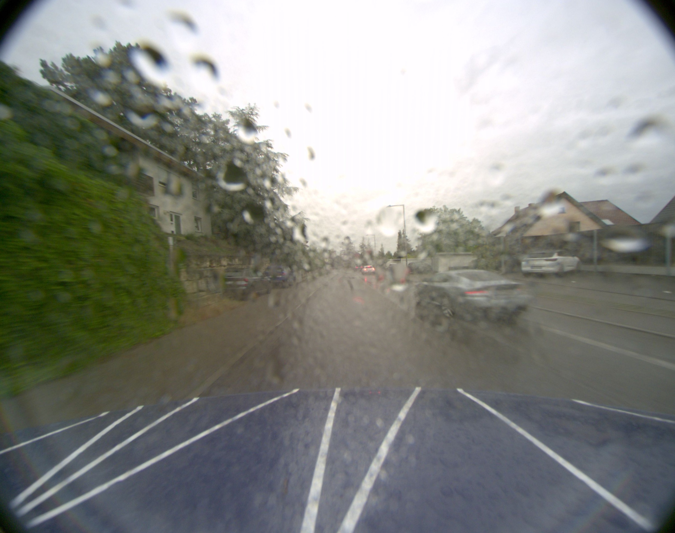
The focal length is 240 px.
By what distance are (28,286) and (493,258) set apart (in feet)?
68.9

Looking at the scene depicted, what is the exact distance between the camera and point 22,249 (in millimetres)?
3495

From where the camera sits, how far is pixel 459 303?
5.69m

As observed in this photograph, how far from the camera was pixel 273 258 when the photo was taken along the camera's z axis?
22.3 meters

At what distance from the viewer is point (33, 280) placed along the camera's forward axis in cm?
350

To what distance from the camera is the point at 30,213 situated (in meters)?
3.81

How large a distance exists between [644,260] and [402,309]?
47.5 feet

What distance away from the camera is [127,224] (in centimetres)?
571

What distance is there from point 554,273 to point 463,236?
1998 centimetres

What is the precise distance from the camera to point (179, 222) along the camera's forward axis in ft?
59.6

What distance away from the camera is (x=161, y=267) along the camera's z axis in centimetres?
658

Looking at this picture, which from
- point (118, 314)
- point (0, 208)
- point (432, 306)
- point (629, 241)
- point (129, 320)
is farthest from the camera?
point (629, 241)

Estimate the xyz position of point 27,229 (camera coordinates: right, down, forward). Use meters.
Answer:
(-4.79, -0.62, 3.65)

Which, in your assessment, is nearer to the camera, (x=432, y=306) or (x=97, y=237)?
(x=97, y=237)

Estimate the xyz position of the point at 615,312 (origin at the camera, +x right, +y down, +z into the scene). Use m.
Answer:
(7.56, 1.18, 6.47)

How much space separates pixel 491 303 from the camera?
4.54m

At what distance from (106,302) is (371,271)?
1242 inches

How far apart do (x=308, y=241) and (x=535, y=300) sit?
67537mm

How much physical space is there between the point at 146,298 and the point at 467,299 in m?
7.51

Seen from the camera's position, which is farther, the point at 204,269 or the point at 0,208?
the point at 204,269

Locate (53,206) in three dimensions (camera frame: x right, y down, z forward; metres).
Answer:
(-5.12, -1.12, 4.25)

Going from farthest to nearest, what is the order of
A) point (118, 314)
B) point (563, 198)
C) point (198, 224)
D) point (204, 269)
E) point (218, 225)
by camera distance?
point (563, 198)
point (218, 225)
point (198, 224)
point (204, 269)
point (118, 314)
